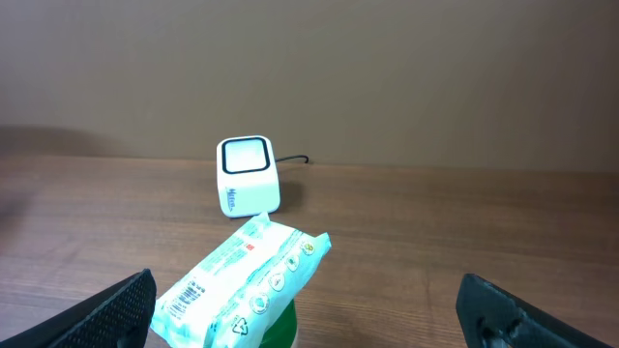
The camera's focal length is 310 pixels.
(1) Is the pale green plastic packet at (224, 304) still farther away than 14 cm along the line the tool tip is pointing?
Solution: nope
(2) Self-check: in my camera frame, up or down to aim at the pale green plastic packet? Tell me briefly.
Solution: Down.
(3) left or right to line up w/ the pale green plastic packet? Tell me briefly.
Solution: Left, no doubt.
